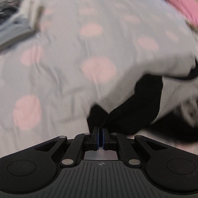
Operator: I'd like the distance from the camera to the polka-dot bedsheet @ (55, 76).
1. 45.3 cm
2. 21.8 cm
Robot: 2.
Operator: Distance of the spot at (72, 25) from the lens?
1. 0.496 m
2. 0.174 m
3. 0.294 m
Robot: 3.
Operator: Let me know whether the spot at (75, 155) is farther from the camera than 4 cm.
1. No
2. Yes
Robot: 2.
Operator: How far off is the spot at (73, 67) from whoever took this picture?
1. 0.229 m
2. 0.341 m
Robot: 1.
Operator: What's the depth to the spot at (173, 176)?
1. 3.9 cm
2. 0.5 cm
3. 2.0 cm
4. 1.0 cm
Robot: 1.
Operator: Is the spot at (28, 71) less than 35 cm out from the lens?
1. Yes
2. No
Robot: 1.
